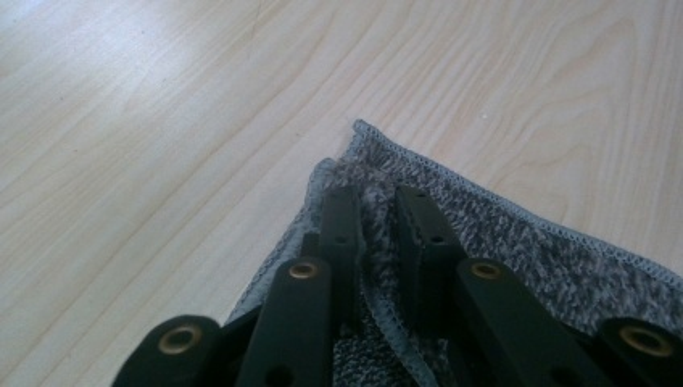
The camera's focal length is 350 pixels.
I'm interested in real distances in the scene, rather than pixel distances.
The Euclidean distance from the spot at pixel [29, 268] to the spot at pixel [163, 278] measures 5.2 centimetres.
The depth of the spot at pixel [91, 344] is 12.1 centimetres.
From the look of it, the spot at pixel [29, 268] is 13.1 centimetres from the camera.
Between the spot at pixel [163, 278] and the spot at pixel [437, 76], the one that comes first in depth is the spot at pixel [163, 278].
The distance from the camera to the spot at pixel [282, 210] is 14.2 centimetres.
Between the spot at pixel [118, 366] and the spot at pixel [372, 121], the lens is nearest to the spot at pixel [118, 366].
